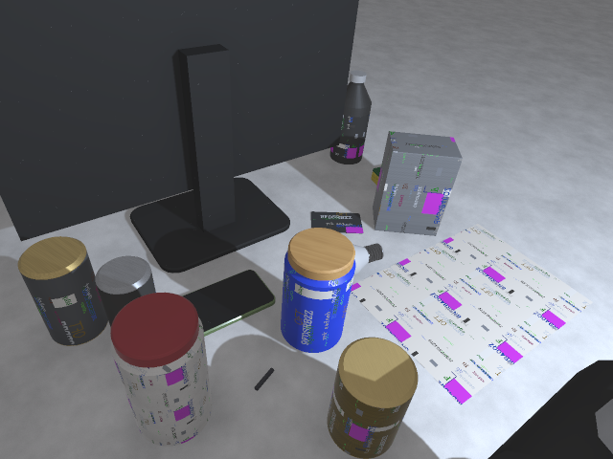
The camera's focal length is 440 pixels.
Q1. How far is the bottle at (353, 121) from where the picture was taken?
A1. Somewhere near 0.833 metres.

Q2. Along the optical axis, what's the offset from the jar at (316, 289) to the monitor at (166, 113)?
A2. It's 0.102 metres farther away.

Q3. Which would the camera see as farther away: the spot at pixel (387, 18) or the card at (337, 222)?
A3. The spot at pixel (387, 18) lies farther out.

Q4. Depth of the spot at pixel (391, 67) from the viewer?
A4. Looks like 1.356 metres.

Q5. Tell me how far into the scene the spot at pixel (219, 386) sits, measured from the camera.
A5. The spot at pixel (219, 386) sits about 0.499 metres away.

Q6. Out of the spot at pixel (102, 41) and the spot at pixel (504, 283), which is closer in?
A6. It looks like the spot at pixel (102, 41) is nearer.

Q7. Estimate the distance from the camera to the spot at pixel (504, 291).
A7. Roughly 0.649 metres.

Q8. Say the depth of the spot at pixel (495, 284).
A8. Roughly 0.659 metres from the viewpoint.

